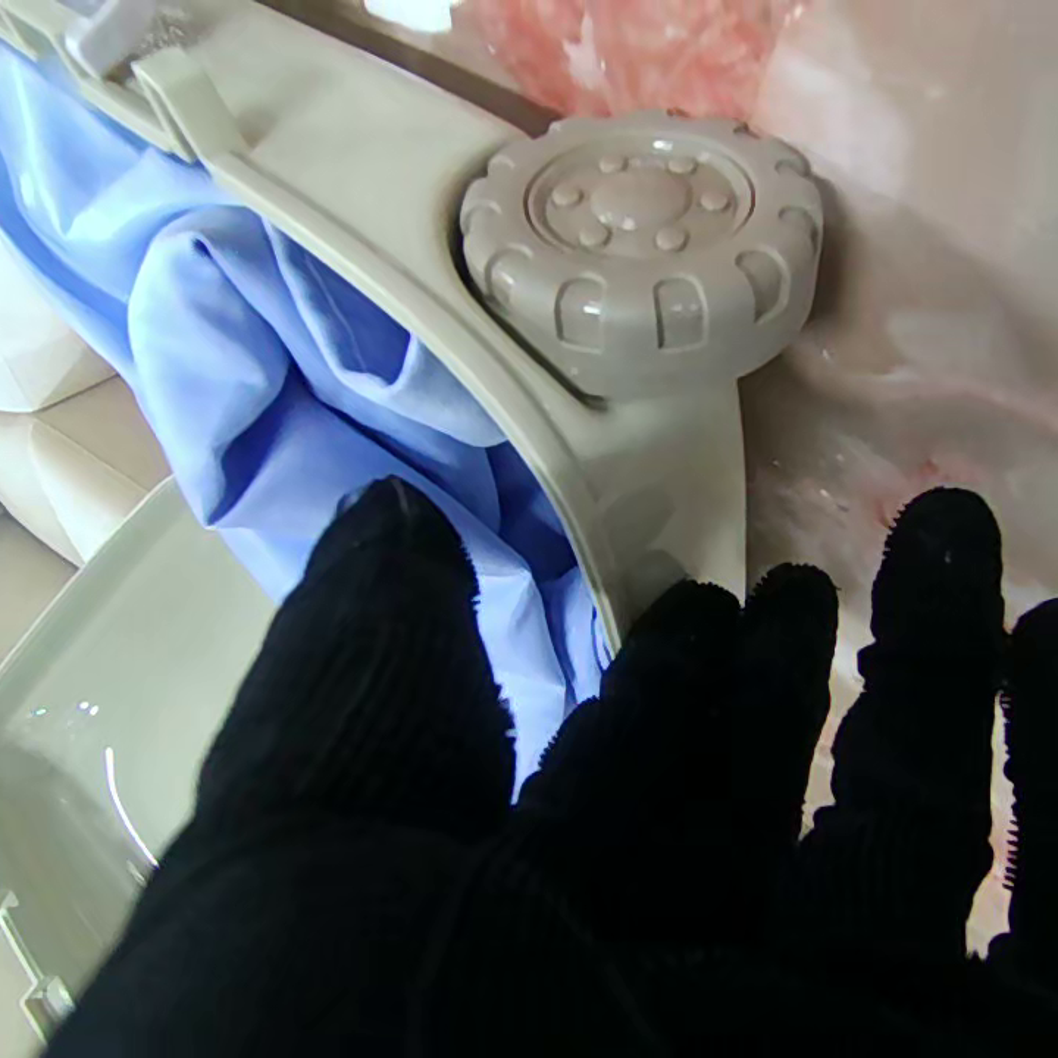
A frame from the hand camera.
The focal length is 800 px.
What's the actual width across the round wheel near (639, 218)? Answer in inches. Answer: Somewhere near 2.1 inches.
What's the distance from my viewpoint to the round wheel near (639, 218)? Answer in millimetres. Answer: Somewhere near 121 millimetres.
